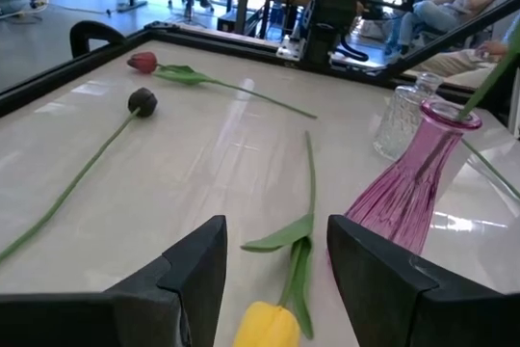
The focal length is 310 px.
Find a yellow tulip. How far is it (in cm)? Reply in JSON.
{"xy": [270, 326], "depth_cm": 18.9}
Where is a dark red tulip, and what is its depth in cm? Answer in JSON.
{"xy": [143, 62], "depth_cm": 51.5}
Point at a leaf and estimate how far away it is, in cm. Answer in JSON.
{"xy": [298, 229], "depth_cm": 26.1}
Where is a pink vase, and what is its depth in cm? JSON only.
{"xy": [392, 208], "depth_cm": 21.9}
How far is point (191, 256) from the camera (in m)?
0.074
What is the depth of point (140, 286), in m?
0.061
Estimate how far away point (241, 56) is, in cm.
66.7
